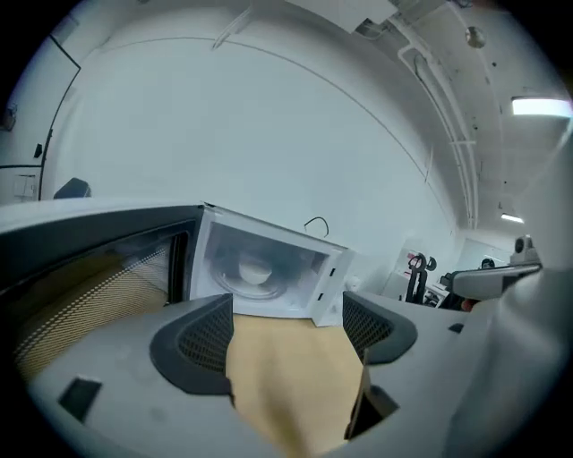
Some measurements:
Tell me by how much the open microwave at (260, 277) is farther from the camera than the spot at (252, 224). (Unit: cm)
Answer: 10.0 cm
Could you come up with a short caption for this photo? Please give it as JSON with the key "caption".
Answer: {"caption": "A gripper's-eye view of a bright white room"}
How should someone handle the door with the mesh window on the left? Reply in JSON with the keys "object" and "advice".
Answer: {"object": "door with mesh window", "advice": "Swing it gently on its hinge, and avoid pressing or leaning on it."}
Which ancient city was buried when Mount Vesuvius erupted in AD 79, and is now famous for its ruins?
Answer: Pompeii
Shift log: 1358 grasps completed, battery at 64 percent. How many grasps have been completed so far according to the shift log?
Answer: The shift log says 1358 grasps have been completed.
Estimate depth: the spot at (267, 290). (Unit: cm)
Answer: 34.9 cm
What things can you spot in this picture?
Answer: I can see two dark textured gripper fingers, an appliance with a white interior and a mesh-windowed door, a tan surface, a white wall, ceiling pipes and bright ceiling lights.
